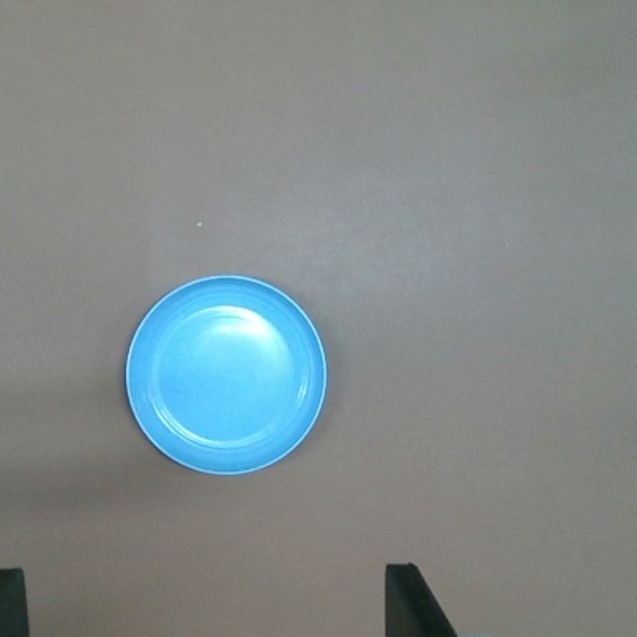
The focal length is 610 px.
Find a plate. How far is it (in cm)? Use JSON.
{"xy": [227, 363], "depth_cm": 60.8}
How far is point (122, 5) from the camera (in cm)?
59.2
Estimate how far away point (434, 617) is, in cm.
12.1
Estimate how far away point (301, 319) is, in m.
0.598
